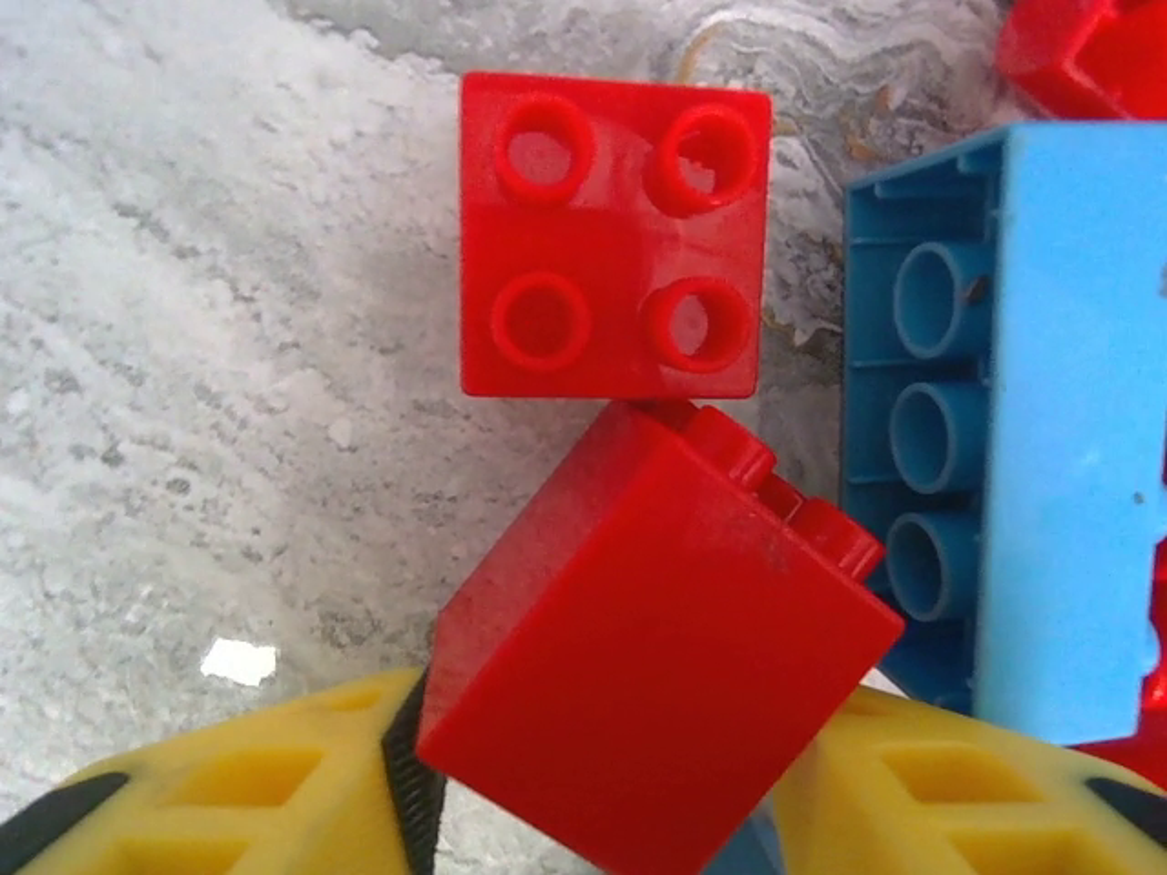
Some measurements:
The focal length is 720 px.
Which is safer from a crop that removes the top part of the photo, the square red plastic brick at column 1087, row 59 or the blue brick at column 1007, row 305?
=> The blue brick
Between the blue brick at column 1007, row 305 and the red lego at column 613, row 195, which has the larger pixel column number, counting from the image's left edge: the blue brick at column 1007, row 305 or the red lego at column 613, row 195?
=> The blue brick
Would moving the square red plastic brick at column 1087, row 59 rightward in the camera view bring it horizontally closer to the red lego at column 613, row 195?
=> No
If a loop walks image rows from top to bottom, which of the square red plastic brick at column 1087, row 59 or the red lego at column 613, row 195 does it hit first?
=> The square red plastic brick
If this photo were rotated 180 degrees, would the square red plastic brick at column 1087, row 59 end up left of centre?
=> Yes
